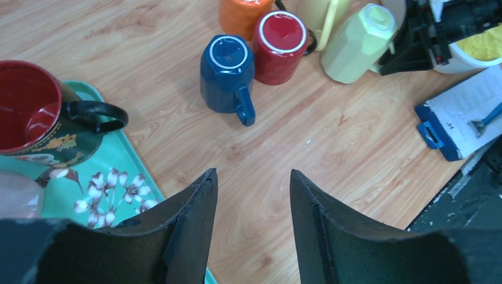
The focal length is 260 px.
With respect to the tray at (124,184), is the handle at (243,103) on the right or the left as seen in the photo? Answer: right
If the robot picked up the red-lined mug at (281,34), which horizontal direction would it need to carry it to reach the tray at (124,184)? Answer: left
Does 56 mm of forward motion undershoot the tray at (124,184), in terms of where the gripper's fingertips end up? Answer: yes
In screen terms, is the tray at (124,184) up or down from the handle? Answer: down
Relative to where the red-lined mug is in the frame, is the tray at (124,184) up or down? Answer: down
